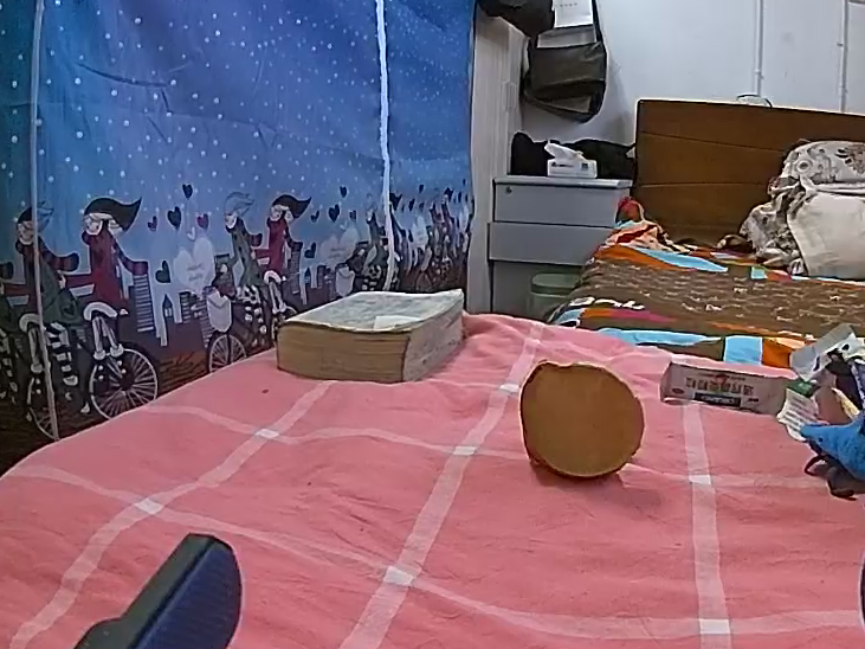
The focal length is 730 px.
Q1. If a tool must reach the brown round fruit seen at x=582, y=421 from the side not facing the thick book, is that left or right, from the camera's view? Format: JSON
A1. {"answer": "right"}

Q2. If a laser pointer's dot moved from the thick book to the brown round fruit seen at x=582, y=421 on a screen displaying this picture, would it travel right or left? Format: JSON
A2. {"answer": "right"}

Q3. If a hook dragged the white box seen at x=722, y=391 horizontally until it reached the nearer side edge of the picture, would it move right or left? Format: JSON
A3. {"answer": "right"}

